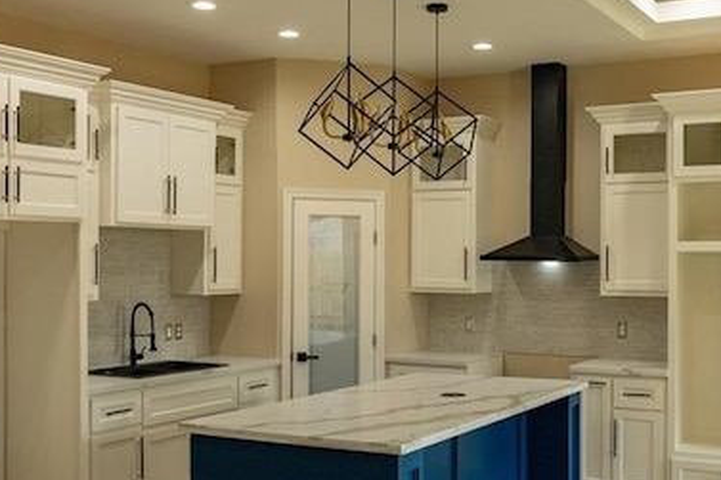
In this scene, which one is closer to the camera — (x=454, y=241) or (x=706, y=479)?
(x=706, y=479)

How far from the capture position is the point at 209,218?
6.46 metres

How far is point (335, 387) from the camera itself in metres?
6.92

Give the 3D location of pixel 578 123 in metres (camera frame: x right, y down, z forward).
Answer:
(1.52, -0.81, 6.95)

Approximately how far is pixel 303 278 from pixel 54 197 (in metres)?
2.09

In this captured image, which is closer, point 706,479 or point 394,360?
point 706,479

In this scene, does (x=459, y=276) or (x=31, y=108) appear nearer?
(x=31, y=108)

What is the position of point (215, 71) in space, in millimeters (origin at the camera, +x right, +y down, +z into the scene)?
(-1002, -1165, 7097)

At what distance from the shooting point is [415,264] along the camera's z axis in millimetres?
7276

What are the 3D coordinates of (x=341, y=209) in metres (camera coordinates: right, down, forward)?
(-0.13, -0.21, 6.99)

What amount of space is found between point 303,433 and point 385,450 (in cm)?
39

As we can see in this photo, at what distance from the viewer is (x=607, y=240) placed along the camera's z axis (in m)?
6.43

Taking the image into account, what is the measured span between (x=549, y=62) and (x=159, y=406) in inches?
134

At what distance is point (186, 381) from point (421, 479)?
2362 mm

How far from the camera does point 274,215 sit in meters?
6.76

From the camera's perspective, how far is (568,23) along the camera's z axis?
5.75 m

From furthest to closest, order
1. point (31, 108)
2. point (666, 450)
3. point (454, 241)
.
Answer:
point (454, 241), point (666, 450), point (31, 108)

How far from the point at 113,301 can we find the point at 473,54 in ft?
9.10

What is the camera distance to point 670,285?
6092 millimetres

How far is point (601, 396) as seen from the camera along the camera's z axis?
6.25 metres

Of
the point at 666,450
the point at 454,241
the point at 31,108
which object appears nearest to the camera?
the point at 31,108

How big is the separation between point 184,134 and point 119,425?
5.91 feet

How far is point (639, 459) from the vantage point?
20.1 feet
